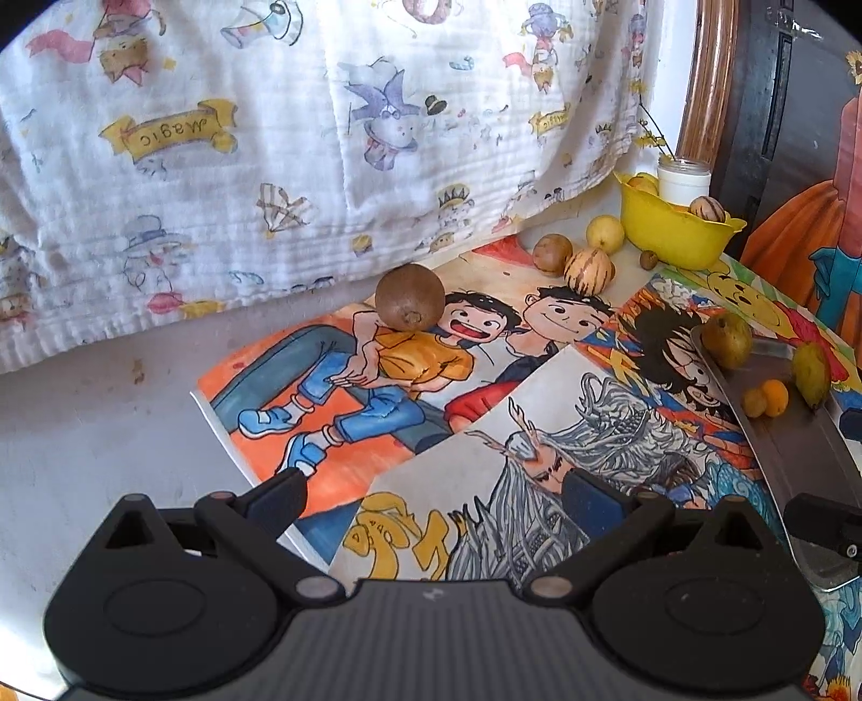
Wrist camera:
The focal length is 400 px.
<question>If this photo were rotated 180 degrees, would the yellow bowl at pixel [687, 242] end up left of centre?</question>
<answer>yes</answer>
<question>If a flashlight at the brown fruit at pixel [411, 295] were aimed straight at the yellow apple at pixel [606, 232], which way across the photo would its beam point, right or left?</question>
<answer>right</answer>
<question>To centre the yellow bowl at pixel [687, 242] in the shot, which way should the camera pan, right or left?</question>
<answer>right</answer>
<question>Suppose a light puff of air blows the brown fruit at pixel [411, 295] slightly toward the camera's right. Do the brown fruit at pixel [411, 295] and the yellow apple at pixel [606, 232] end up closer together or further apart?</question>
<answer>closer together</answer>
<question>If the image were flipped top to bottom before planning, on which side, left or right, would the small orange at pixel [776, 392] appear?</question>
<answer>right</answer>
